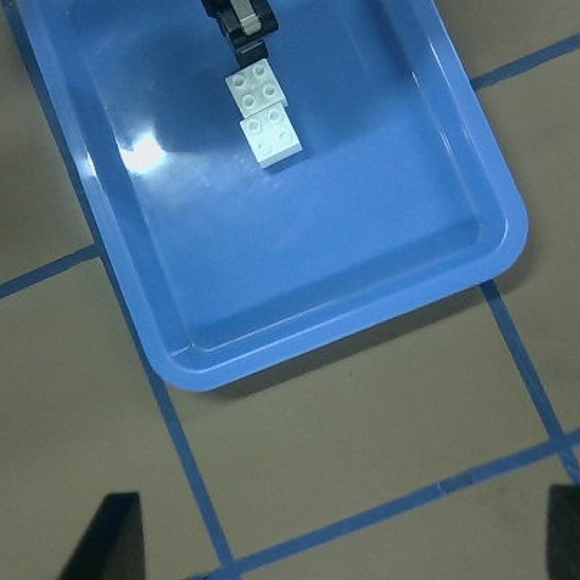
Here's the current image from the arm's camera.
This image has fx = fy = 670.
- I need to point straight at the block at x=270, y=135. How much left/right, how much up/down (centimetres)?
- Roughly 2.7 cm to the left and 11.2 cm up.
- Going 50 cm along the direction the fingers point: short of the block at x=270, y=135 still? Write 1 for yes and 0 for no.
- 0
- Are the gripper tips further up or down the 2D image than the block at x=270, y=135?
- The gripper tips are further down in the 2D image.
